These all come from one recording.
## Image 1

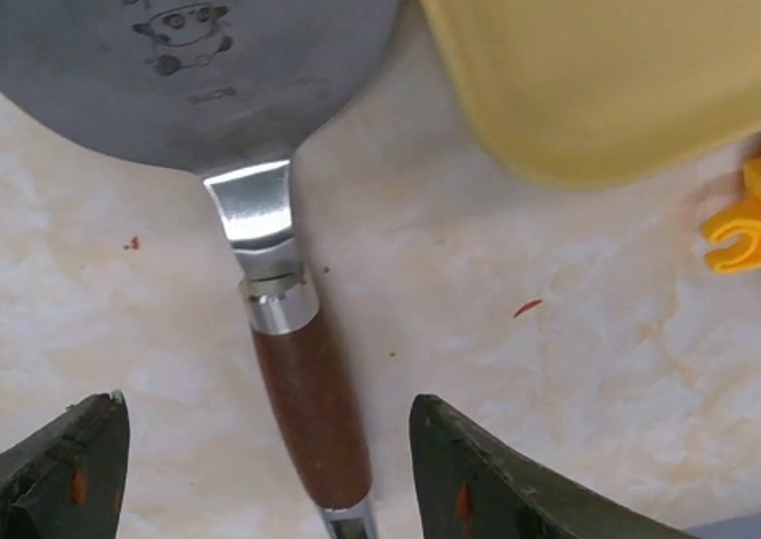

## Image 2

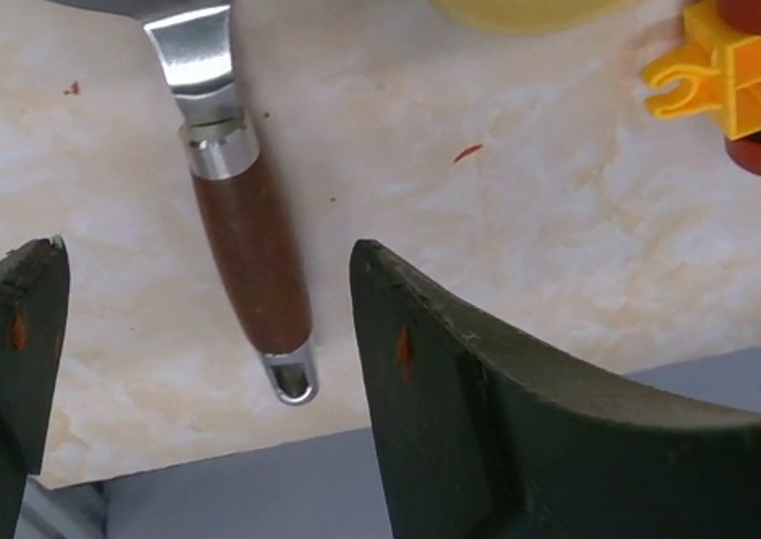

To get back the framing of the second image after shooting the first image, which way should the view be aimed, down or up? down
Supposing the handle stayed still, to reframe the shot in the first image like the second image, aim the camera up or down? down
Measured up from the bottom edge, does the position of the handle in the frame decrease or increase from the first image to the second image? increase
